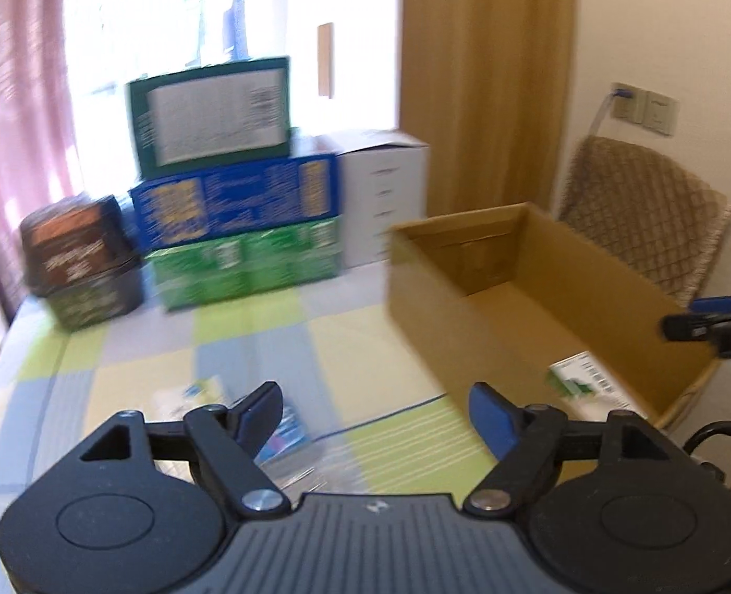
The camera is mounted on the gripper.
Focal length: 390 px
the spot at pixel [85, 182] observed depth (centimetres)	114.2
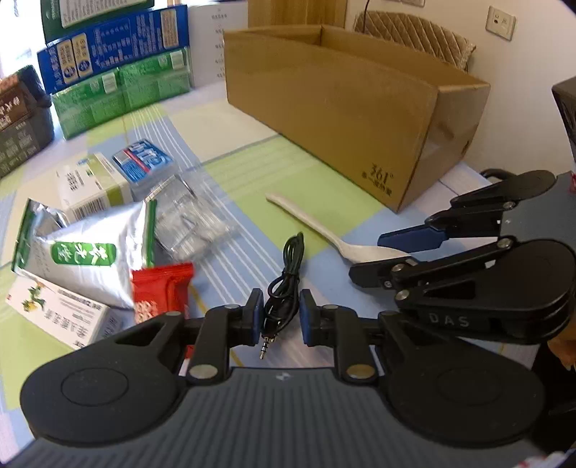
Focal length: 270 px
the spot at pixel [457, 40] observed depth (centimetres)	48.2
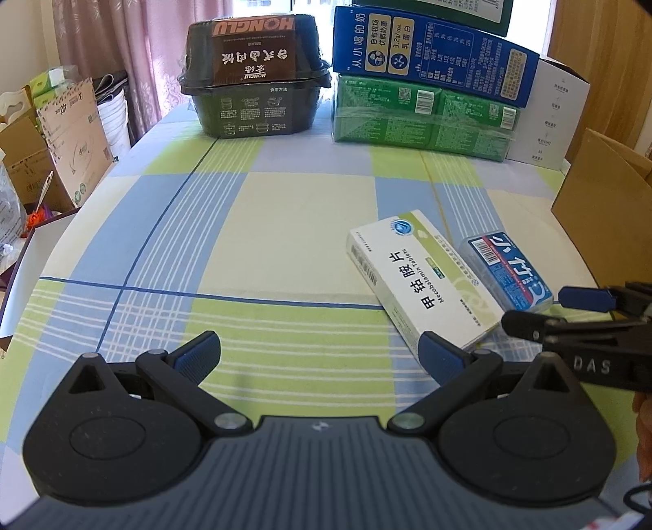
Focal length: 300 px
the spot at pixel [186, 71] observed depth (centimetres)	31.2
